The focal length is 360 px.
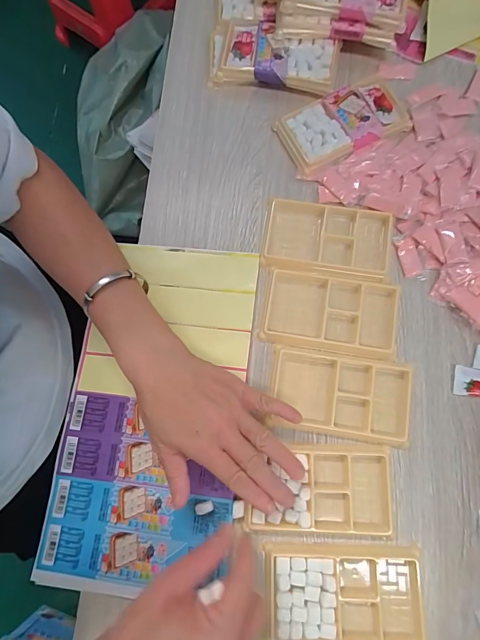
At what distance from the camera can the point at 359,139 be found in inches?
15.84

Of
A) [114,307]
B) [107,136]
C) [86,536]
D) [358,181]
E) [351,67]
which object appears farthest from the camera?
[107,136]

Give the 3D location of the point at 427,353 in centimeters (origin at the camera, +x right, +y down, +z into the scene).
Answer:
(18.9, 3.5, 35.8)

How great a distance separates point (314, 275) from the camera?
0.372 m

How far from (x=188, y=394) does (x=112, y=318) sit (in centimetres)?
8.8

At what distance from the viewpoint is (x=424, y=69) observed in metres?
0.443

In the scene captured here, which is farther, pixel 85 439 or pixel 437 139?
pixel 437 139

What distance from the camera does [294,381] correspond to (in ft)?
1.179

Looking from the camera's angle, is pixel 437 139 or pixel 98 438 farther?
pixel 437 139

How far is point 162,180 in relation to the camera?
1.368 feet

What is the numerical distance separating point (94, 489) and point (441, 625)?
0.329 metres

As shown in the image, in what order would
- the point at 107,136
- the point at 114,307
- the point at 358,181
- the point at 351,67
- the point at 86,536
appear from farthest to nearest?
the point at 107,136 > the point at 351,67 > the point at 358,181 > the point at 86,536 > the point at 114,307

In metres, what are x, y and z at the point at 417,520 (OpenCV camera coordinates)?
(0.161, 0.182, 0.319)

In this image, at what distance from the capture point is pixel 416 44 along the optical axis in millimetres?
456

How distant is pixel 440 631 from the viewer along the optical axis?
295 millimetres

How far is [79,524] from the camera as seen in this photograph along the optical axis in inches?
13.05

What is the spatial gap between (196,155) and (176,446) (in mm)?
332

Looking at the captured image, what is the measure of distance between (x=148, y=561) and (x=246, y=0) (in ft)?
2.109

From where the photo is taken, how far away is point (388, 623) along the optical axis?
29.6cm

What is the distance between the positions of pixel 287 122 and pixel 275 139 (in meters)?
0.022

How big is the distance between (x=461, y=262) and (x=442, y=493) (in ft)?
0.738

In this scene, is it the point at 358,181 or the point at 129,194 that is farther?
the point at 129,194

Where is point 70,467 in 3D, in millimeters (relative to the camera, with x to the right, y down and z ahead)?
(-164, 143, 344)
